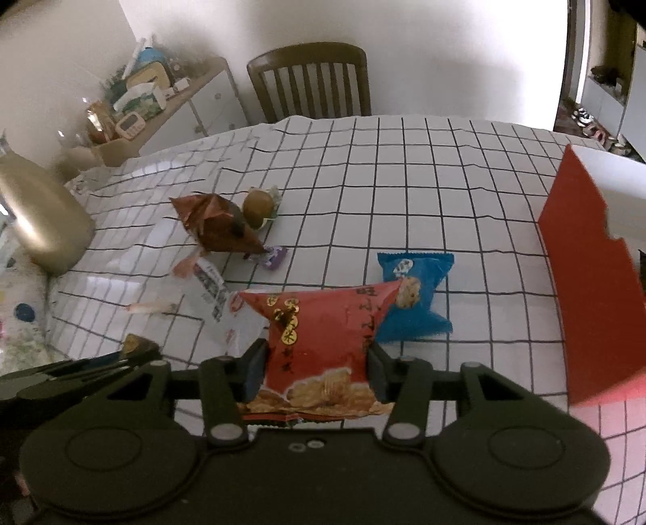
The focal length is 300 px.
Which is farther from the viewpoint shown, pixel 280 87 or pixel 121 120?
pixel 280 87

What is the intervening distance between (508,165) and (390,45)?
78.5cm

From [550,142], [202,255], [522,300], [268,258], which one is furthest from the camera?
[550,142]

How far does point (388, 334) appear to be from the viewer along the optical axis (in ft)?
0.720

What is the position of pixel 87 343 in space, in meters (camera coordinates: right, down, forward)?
(-0.309, 0.090, 0.307)

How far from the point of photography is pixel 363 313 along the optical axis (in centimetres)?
12.9

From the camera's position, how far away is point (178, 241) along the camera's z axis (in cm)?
36.9

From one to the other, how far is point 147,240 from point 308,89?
882mm

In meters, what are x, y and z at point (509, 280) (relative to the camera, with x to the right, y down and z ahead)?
(0.182, 0.004, 0.244)

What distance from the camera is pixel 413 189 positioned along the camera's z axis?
0.334m

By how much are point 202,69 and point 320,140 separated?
0.829 m

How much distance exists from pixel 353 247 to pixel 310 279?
0.055 m

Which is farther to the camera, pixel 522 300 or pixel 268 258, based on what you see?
pixel 268 258

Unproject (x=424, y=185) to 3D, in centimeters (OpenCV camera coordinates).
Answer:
(12.7, -10.9, 33.4)

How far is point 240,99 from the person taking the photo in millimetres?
1029

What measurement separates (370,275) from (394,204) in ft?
0.325

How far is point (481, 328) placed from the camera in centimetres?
22.7

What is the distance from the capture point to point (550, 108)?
2.565 feet

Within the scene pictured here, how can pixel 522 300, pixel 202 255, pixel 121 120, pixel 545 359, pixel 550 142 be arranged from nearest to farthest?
pixel 545 359 < pixel 522 300 < pixel 202 255 < pixel 550 142 < pixel 121 120

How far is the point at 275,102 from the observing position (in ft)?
3.359

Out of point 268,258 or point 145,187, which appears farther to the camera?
point 145,187

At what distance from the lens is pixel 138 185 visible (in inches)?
19.61

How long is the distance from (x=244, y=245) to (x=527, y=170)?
377mm
